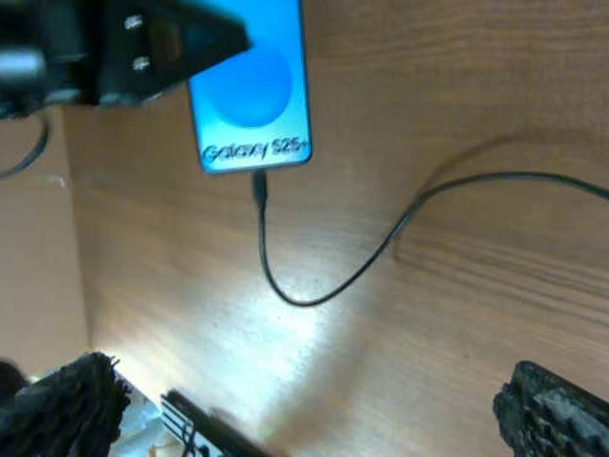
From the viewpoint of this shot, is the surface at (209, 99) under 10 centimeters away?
no

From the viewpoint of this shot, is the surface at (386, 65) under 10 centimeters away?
no

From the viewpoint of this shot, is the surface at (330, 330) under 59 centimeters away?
yes

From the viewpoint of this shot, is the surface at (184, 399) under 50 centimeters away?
no

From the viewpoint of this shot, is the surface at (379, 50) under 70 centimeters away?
yes

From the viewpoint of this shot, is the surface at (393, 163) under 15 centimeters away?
no

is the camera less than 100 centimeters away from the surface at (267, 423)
yes

